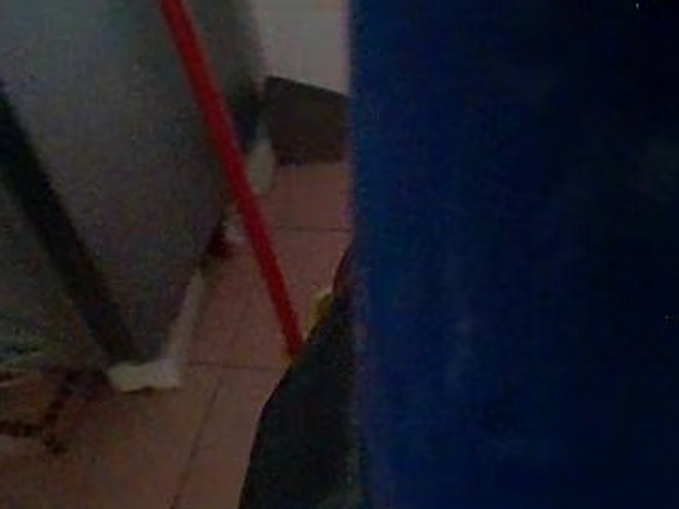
From where the picture was taken, the spot at pixel [528, 367] is about 5.0 cm away.
Measured from the camera, the spot at pixel [89, 378] is 104.9 cm away.
The depth of the spot at pixel [45, 223] is 84.8 cm.
From the look of it, the spot at pixel [98, 382] is 107.7 cm from the camera.
